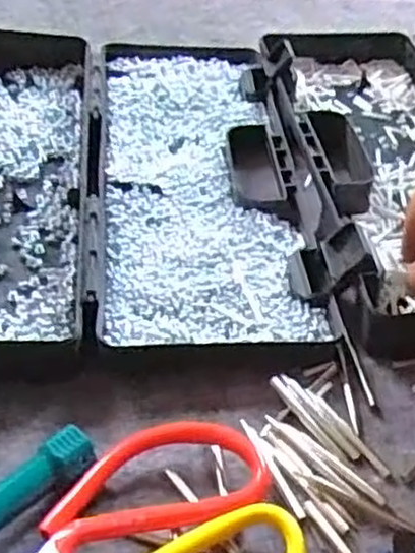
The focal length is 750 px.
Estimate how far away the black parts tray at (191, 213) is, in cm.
53.4
